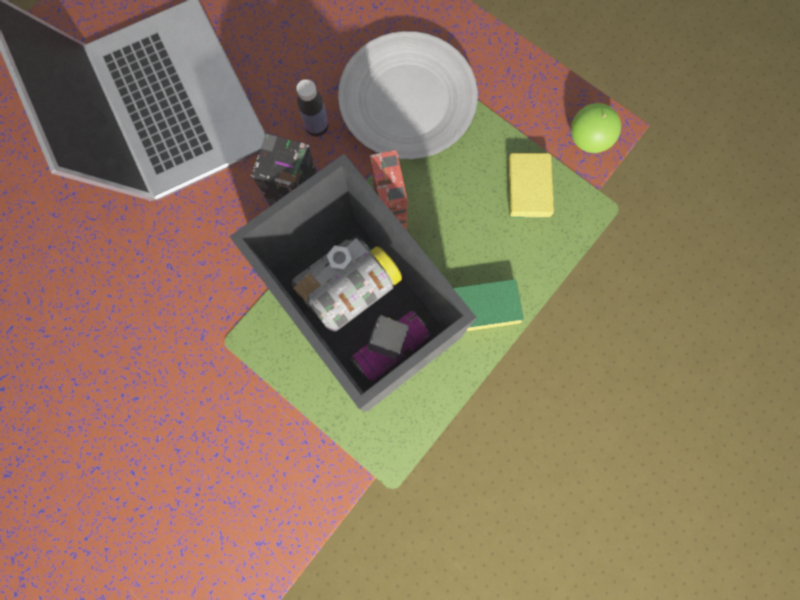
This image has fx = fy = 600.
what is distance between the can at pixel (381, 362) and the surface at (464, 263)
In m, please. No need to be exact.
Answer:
Approx. 0.23 m.
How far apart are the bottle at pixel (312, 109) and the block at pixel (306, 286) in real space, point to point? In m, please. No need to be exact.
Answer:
Approx. 0.32 m.
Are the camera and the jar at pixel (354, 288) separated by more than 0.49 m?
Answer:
Yes.
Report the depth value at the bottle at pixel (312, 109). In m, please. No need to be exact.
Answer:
Approx. 1.01 m.
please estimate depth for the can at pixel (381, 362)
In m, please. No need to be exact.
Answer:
Approx. 0.97 m.
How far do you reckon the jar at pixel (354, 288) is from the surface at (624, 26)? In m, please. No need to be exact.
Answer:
Approx. 1.81 m.
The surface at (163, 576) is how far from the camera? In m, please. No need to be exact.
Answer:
Approx. 0.96 m.
